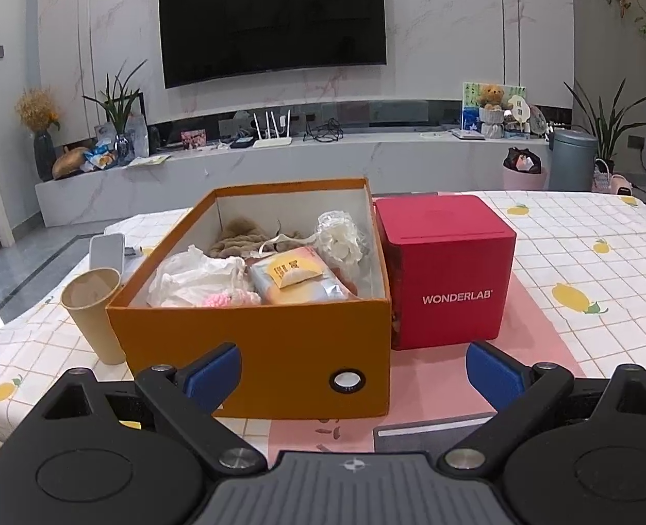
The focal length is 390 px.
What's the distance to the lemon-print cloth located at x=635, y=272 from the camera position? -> Roughly 42.0 cm.
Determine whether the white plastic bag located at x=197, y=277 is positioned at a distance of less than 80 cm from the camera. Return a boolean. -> true
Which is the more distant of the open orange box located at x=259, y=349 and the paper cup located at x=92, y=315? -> I'd go with the paper cup.
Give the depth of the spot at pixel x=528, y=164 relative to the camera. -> Its depth is about 144.9 cm.
